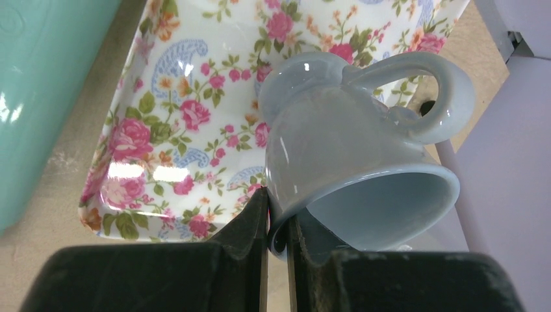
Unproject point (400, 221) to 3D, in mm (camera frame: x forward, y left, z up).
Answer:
(147, -63, -32)

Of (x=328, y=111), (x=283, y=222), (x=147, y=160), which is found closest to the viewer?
(x=283, y=222)

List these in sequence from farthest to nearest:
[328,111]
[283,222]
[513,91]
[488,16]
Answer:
[513,91], [488,16], [328,111], [283,222]

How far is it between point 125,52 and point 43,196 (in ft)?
0.31

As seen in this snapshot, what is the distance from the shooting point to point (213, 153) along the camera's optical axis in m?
0.19

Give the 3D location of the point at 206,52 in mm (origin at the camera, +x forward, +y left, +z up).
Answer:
(161, 42, 61)

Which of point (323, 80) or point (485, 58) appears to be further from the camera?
point (485, 58)

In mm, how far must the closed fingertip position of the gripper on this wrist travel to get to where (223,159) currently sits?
68

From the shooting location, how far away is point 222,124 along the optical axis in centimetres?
18.6

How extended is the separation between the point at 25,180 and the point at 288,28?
160 mm

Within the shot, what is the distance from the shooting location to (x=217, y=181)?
0.672ft

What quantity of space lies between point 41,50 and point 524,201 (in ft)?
1.51

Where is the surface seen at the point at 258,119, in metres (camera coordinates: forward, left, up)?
(0.198, 0.015, 0.028)

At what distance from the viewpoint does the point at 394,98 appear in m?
0.25

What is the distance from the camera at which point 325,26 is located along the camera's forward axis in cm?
19.0

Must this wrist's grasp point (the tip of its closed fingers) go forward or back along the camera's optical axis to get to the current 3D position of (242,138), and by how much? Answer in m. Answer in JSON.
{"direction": "forward", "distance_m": 0.050}

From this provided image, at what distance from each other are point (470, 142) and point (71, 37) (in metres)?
0.44

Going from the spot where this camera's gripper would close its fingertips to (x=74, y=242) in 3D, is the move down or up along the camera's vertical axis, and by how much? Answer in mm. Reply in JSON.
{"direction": "down", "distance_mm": 26}

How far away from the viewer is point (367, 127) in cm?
11.4

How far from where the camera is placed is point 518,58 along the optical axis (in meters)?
0.38

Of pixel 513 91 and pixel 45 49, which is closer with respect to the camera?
pixel 45 49

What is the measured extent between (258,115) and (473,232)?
0.19 m

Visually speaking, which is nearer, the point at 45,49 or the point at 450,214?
the point at 45,49

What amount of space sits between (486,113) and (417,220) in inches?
13.03

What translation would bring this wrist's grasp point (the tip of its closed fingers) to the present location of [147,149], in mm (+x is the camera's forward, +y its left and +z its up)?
(22, 78, 32)

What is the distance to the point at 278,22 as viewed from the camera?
0.567 ft

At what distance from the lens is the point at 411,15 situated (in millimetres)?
225
